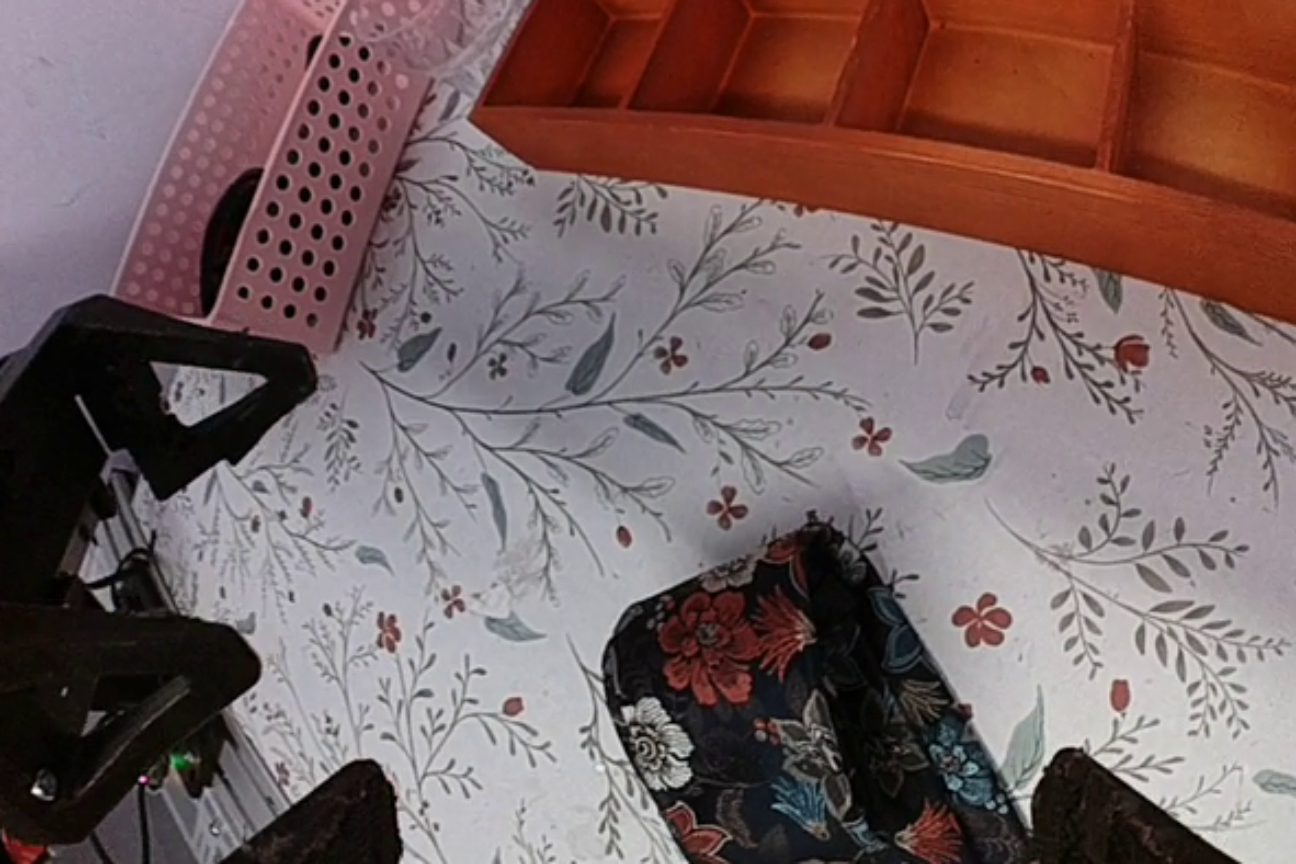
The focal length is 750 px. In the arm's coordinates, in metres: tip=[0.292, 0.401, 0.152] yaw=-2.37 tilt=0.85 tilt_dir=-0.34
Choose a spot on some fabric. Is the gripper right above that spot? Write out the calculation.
Fabric: pixel (797, 733)
Spot straight below the gripper: (915, 707)
Error right in the image ≈ -0.018 m
Error up in the image ≈ 0.000 m
Image right, in the arm's axes = (cos(yaw), sin(yaw)) = (cos(-2.37), sin(-2.37)) = (-0.717, -0.697)
Image up, in the arm's axes = (-sin(yaw), cos(yaw)) = (0.697, -0.717)
Move = error right * image right + error up * image up = -0.018 * (-0.717, -0.697) + 0.000 * (0.697, -0.717) = (0.013, 0.013) m
Goal = tip + move = (0.292, 0.401) + (0.013, 0.013) = (0.305, 0.414) m
Distance to move = sqrt(0.013^2 + 0.013^2) = 0.018 m
Lined up (within 0.02 m)? 0.018 < 0.02, so yes
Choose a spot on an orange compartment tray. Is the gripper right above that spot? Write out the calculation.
Orange compartment tray: pixel (1244, 150)
Spot straight below the gripper: (915, 707)
Error right in the image ≈ 0.137 m
Error up in the image ≈ 0.161 m
Image right, in the arm's axes = (cos(yaw), sin(yaw)) = (cos(-2.37), sin(-2.37)) = (-0.717, -0.697)
Image up, in the arm's axes = (-sin(yaw), cos(yaw)) = (0.697, -0.717)
Move = error right * image right + error up * image up = 0.137 * (-0.717, -0.697) + 0.161 * (0.697, -0.717) = (0.014, -0.211) m
Goal = tip + move = (0.292, 0.401) + (0.014, -0.211) = (0.306, 0.190) m
Distance to move = sqrt(0.014^2 + (-0.211)^2) = 0.211 m
Lined up (within 0.02 m)? 0.211 >= 0.02, so no
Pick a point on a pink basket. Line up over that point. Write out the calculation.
Pink basket: pixel (323, 123)
Spot straight below the gripper: (915, 707)
Error right in the image ≈ -0.255 m
Error up in the image ≈ 0.279 m
Image right, in the arm's axes = (cos(yaw), sin(yaw)) = (cos(-2.37), sin(-2.37)) = (-0.717, -0.697)
Image up, in the arm's axes = (-sin(yaw), cos(yaw)) = (0.697, -0.717)
Move = error right * image right + error up * image up = -0.255 * (-0.717, -0.697) + 0.279 * (0.697, -0.717) = (0.377, -0.022) m
Goal = tip + move = (0.292, 0.401) + (0.377, -0.022) = (0.669, 0.379) m
Distance to move = sqrt(0.377^2 + (-0.022)^2) = 0.378 m
Already lined up (within 0.02 m)? 0.378 >= 0.02, so no
